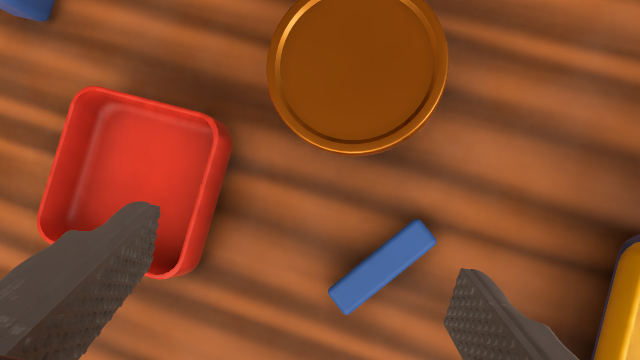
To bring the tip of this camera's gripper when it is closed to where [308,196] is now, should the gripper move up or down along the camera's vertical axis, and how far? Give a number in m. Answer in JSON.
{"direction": "up", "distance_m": 0.022}

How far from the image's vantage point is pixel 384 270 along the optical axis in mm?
271

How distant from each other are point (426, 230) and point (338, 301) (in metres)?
0.06

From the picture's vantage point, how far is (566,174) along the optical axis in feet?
0.90

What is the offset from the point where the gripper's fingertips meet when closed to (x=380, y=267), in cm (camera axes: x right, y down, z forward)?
(3.8, 1.6, 8.9)

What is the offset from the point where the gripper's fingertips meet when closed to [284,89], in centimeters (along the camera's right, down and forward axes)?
(-1.3, -7.8, 6.8)

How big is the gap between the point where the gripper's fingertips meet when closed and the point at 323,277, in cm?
11.3

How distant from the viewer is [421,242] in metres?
0.27

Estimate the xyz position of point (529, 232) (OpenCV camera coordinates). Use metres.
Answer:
(0.116, 0.029, 0.275)

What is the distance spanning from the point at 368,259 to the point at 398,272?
0.058ft

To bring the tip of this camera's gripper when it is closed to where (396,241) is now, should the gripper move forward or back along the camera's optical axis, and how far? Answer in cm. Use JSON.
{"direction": "forward", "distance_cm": 8.9}

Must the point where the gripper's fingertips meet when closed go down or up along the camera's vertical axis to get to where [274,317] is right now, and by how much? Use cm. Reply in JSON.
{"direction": "down", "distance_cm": 5.0}

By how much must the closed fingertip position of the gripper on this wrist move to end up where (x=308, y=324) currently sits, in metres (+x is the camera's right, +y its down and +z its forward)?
(-0.002, 0.053, 0.109)

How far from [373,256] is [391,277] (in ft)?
0.05

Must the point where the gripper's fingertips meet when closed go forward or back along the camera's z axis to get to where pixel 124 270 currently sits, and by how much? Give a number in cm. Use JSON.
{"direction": "back", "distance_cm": 3.6}

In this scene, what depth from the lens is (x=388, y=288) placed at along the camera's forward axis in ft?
0.94

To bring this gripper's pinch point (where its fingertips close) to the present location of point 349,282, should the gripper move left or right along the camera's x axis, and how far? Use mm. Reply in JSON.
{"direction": "right", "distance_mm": 21}

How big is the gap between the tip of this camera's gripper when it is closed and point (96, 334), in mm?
75

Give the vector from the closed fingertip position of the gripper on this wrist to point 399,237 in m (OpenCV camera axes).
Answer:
(0.048, -0.001, 0.089)

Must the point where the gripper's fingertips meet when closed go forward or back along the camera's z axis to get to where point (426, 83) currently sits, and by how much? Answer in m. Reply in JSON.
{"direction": "forward", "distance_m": 0.056}
